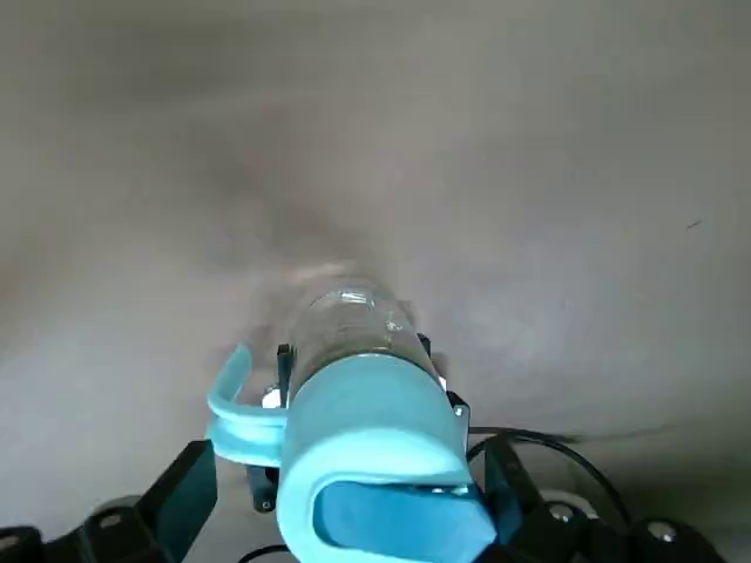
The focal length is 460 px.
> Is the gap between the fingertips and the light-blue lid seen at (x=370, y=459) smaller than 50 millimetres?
yes
